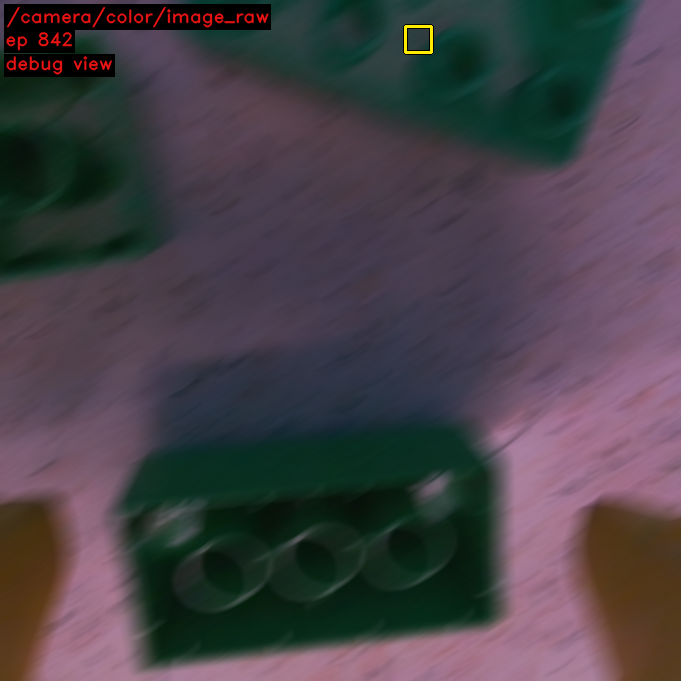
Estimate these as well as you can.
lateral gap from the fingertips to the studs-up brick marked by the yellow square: right by 1.4 cm
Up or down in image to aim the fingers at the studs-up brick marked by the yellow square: up
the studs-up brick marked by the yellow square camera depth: 8.8 cm
